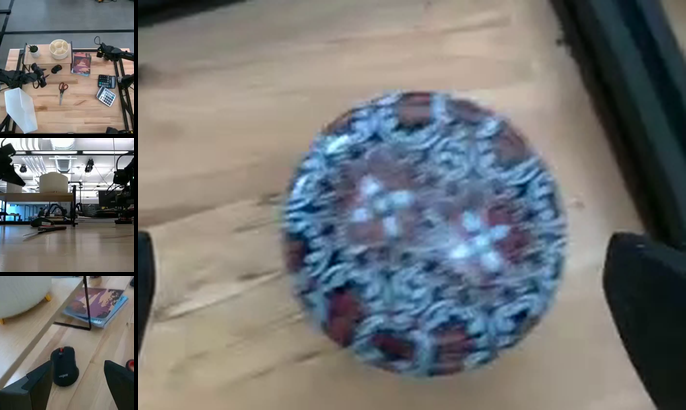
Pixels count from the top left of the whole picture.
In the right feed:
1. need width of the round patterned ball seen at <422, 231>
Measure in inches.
Probably around 2.4 in.
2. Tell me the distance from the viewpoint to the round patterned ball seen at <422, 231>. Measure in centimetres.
That's 13.5 cm.
